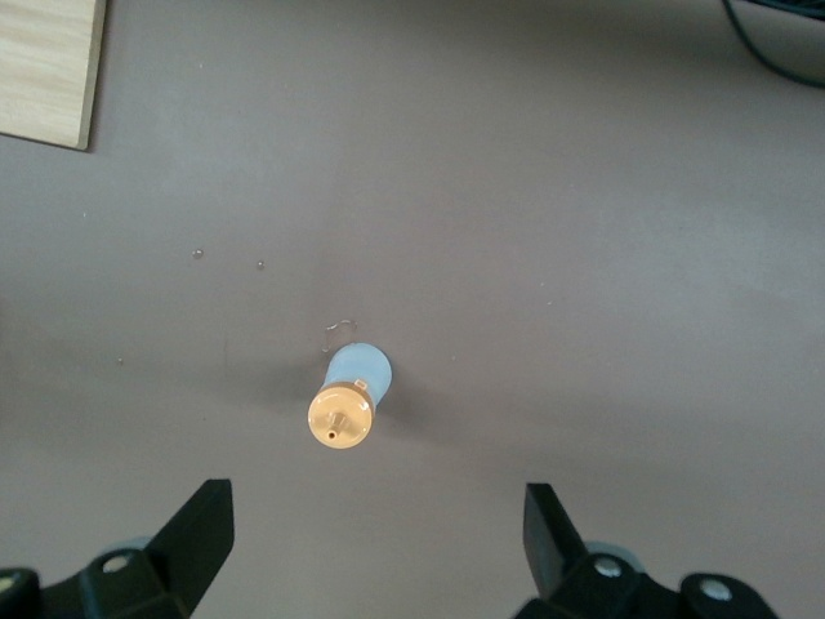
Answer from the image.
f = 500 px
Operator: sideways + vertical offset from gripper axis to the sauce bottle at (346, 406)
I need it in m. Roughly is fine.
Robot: 0.04 meters left, then 0.05 meters down.
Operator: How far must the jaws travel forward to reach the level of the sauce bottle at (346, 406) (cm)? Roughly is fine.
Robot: Approx. 24 centimeters.
